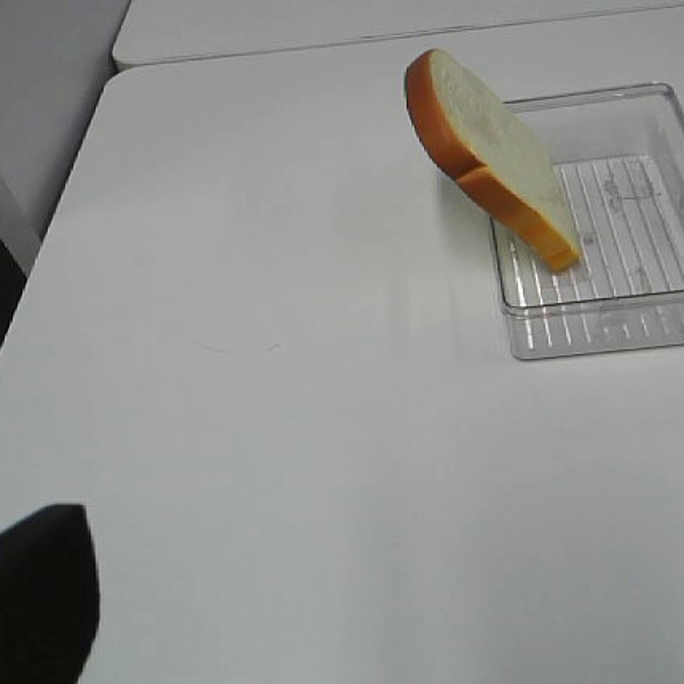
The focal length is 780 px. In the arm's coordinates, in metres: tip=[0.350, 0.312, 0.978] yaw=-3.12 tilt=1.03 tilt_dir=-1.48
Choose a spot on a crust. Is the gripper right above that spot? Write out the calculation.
Crust: at (434, 131)
Spot straight below the gripper: below the image
Offset right in the image ~ 0.002 m
Offset up in the image ~ 0.297 m
Image right, in the arm's axes = (cos(yaw), sin(yaw)) = (cos(-3.12), sin(-3.12)) = (-1.000, -0.022)
Image up, in the arm's axes = (-sin(yaw), cos(yaw)) = (0.022, -1.000)
Move = offset right * image right + offset up * image up = 0.002 * (-1.000, -0.022) + 0.297 * (0.022, -1.000) = (0.005, -0.297) m
Goal = tip + move = (0.350, 0.312) + (0.005, -0.297) = (0.355, 0.015) m
Length of the move = sqrt(0.005**2 + (-0.297)**2) = 0.297 m
Lined up (within 0.02 m)? 0.297 >= 0.02, so no
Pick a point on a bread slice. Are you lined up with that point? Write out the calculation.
Bread slice: at (472, 136)
Spot straight below the gripper: below the image
Offset right in the image ~ 0.023 m
Offset up in the image ~ 0.308 m
Image right, in the arm's axes = (cos(yaw), sin(yaw)) = (cos(-3.12), sin(-3.12)) = (-1.000, -0.022)
Image up, in the arm's axes = (-sin(yaw), cos(yaw)) = (0.022, -1.000)
Move = offset right * image right + offset up * image up = 0.023 * (-1.000, -0.022) + 0.308 * (0.022, -1.000) = (-0.016, -0.309) m
Goal = tip + move = (0.350, 0.312) + (-0.016, -0.309) = (0.334, 0.003) m
Length of the move = sqrt((-0.016)**2 + (-0.309)**2) = 0.309 m
Lined up (within 0.02 m)? 0.309 >= 0.02, so no
